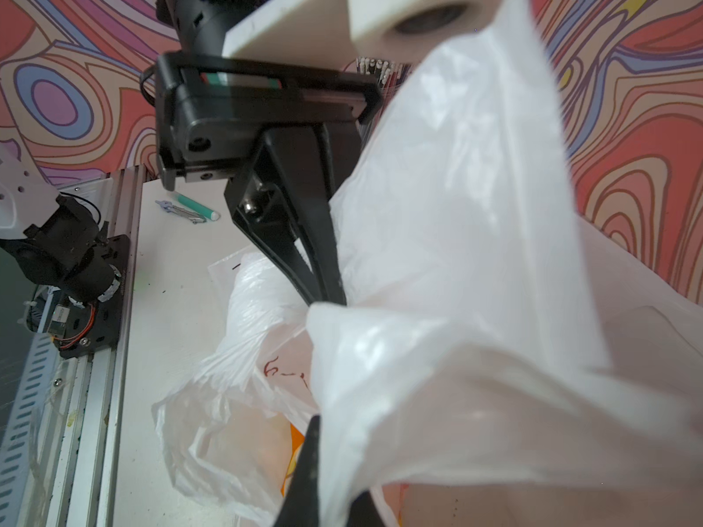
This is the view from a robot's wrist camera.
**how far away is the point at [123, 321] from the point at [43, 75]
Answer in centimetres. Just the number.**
43.3

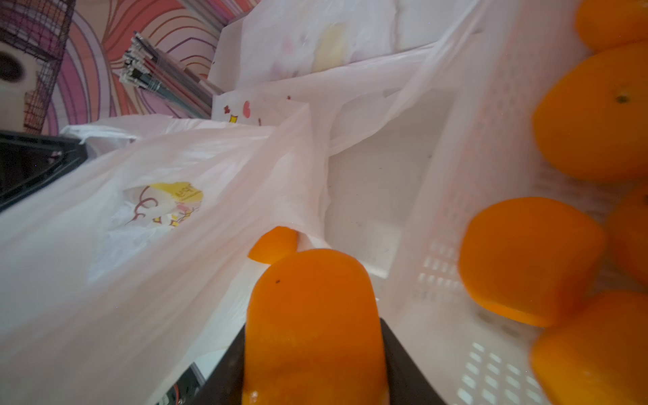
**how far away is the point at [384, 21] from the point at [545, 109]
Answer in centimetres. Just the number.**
23.3

